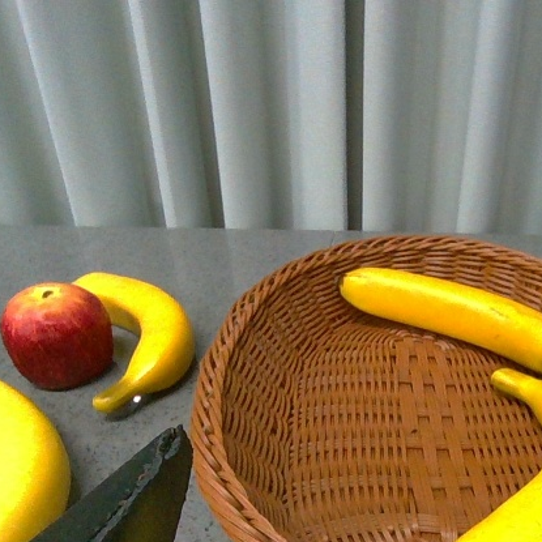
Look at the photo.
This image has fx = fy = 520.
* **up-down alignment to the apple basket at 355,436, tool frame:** down: 144 mm
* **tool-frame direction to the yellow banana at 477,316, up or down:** down
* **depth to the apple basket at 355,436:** 307 mm
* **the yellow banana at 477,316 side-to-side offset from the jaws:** right: 85 mm
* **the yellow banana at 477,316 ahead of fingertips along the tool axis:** 240 mm
